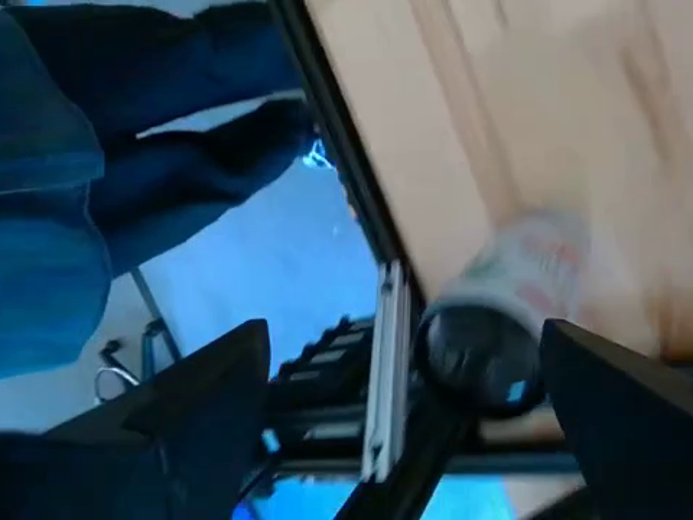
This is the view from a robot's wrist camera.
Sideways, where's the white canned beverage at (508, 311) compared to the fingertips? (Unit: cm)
3.9 centimeters to the right.

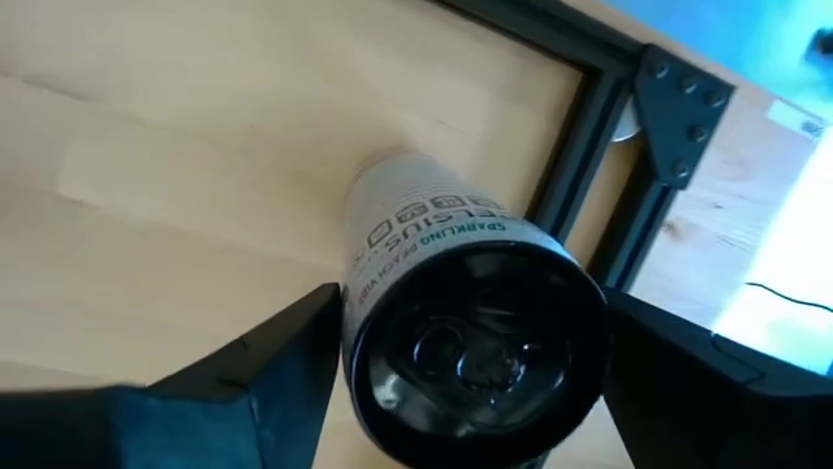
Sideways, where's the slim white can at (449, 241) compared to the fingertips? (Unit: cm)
0.4 centimeters to the left.

